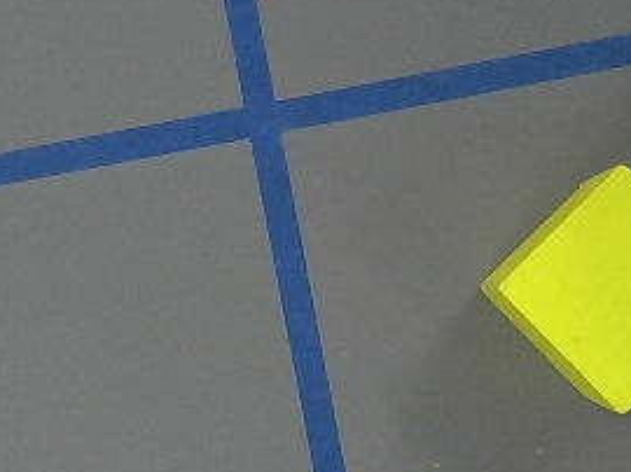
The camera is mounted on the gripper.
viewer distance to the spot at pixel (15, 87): 34.8cm.
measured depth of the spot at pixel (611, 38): 34.3cm.
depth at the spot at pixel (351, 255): 34.3cm.
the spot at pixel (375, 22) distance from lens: 34.5cm.
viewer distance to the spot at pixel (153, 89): 34.7cm.
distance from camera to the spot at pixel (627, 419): 33.9cm.
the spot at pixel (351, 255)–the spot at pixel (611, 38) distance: 10.7cm.
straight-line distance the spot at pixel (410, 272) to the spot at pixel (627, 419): 8.4cm.
